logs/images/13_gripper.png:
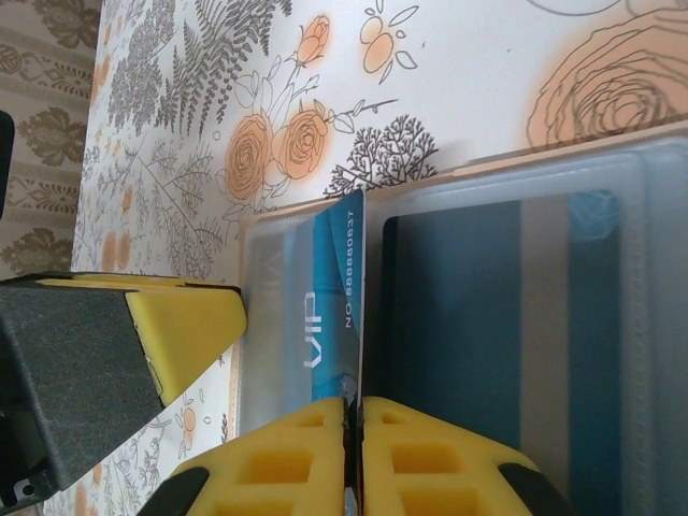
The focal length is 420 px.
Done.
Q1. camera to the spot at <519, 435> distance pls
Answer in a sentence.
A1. The spot at <519, 435> appears at a camera distance of 87 mm.

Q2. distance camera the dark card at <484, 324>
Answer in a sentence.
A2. From where the picture was taken, the dark card at <484, 324> is about 95 mm away.

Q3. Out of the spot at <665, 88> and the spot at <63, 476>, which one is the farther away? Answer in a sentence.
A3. Of the spot at <665, 88> and the spot at <63, 476>, the one sitting further away is the spot at <63, 476>.

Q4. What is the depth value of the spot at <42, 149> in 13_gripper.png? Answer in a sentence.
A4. The spot at <42, 149> in 13_gripper.png sits 477 mm from the camera.

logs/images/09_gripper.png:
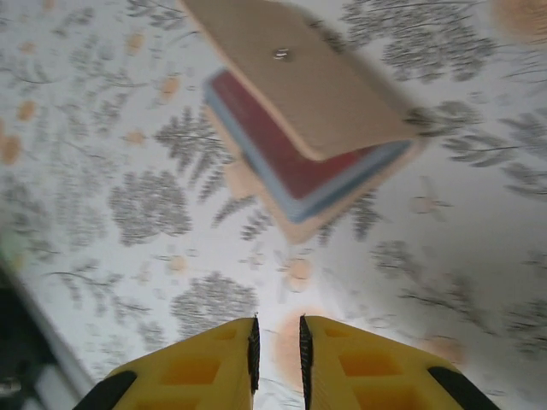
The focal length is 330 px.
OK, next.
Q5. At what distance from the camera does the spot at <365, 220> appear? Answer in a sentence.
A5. The spot at <365, 220> appears at a camera distance of 164 mm.

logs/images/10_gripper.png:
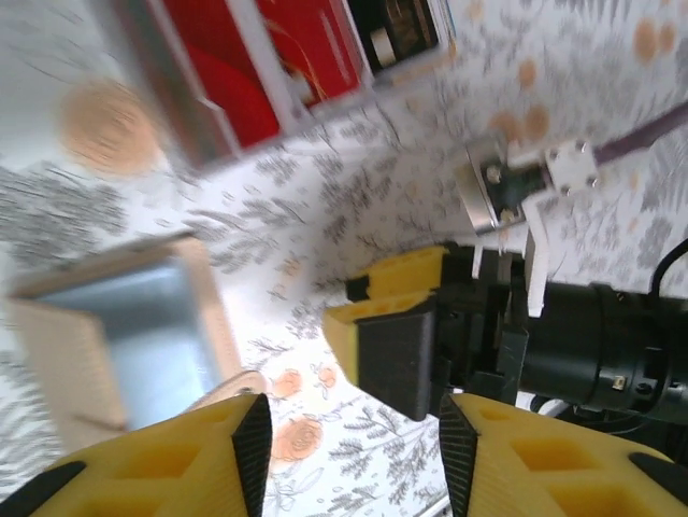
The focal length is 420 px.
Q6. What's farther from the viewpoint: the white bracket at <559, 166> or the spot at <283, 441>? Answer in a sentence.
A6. Of the white bracket at <559, 166> and the spot at <283, 441>, the camera is farther from the spot at <283, 441>.

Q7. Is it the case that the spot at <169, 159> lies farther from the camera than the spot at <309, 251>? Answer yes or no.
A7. no

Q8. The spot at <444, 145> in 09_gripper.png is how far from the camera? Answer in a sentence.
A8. The camera is separated from the spot at <444, 145> in 09_gripper.png by 154 mm.

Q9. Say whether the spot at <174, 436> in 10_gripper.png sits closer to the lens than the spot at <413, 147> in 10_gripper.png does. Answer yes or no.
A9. yes

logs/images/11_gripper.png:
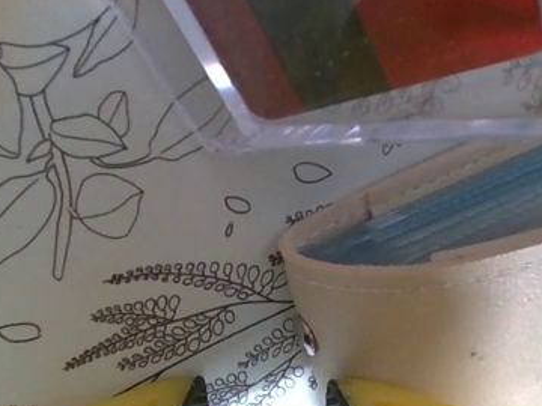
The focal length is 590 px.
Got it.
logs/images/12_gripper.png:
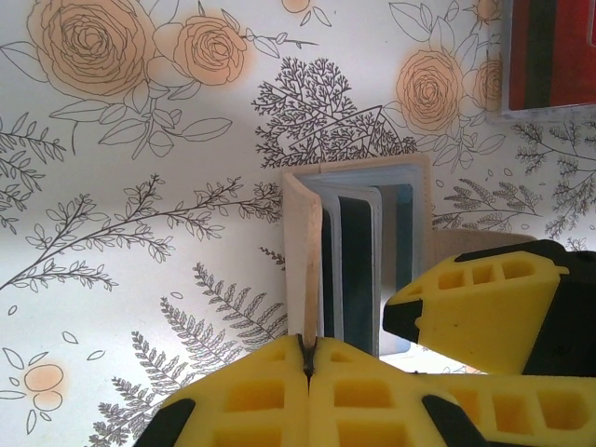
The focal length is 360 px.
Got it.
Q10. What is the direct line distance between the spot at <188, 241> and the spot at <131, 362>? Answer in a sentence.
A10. distance from the spot at <188, 241> to the spot at <131, 362> is roughly 56 mm

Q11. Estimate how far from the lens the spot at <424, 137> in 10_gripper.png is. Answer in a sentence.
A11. Along the camera's viewing axis, the spot at <424, 137> in 10_gripper.png is 278 mm out.

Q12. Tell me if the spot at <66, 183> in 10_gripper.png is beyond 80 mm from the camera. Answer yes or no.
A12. yes

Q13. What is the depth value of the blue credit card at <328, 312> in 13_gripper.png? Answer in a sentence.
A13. From where the picture was taken, the blue credit card at <328, 312> in 13_gripper.png is about 105 mm away.

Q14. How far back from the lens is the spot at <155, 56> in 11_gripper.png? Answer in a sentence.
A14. The picture puts the spot at <155, 56> in 11_gripper.png at a depth of 75 mm.

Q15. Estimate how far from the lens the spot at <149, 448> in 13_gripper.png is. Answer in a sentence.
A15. The spot at <149, 448> in 13_gripper.png is at a depth of 238 mm.

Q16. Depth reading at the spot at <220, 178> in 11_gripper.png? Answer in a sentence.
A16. The z-distance from the camera to the spot at <220, 178> in 11_gripper.png is 85 mm.

